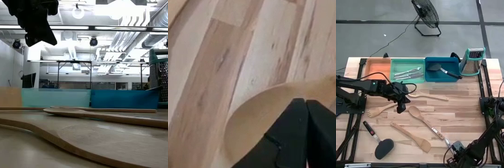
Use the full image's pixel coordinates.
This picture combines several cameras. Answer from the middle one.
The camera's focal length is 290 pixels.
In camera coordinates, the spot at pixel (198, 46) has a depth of 27.6 cm.
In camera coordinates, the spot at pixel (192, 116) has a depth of 25.8 cm.
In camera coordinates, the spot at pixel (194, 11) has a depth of 28.6 cm.
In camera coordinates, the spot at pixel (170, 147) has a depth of 24.9 cm.
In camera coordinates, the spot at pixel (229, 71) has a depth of 27.5 cm.
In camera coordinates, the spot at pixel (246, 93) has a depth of 27.2 cm.
